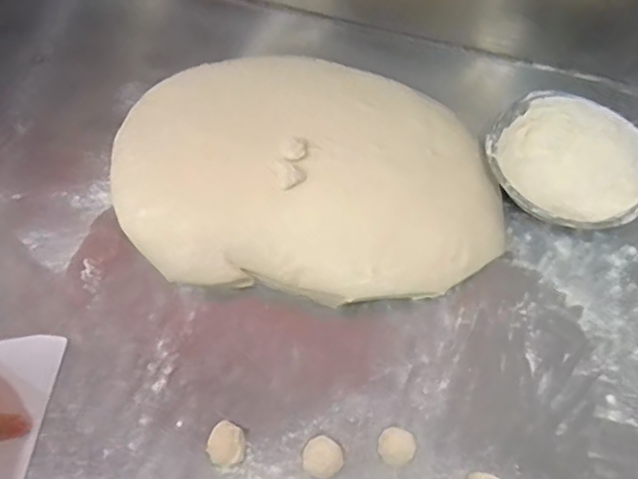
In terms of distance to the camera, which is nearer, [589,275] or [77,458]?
[77,458]

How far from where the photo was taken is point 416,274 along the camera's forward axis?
57.0cm

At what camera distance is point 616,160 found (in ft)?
2.108

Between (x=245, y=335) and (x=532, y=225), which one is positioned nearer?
(x=245, y=335)

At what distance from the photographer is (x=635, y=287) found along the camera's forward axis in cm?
61.5

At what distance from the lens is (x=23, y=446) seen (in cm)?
49.5

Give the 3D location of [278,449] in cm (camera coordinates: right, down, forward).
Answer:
(-3.5, 18.5, 51.1)

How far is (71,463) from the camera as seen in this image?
495 mm

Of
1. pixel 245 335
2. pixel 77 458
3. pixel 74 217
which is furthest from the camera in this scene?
pixel 74 217

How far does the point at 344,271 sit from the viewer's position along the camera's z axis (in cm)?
55.7

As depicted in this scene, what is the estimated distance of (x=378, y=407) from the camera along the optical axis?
0.535 meters

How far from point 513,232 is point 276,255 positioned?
26.9cm

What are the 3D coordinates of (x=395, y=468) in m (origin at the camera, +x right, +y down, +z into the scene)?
(0.066, 0.199, 0.504)

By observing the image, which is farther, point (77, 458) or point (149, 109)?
point (149, 109)

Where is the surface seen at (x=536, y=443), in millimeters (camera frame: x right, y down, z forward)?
(198, 187, 531)

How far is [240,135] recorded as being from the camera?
2.007 ft

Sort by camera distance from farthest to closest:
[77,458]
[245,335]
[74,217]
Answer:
[74,217] → [245,335] → [77,458]

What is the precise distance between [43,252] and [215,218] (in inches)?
7.23

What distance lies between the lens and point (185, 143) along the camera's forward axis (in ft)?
2.020

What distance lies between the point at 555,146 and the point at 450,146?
0.134m

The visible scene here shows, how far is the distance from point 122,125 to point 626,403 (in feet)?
1.984

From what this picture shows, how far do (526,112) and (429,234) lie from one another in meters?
0.225

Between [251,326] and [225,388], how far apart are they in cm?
6.4
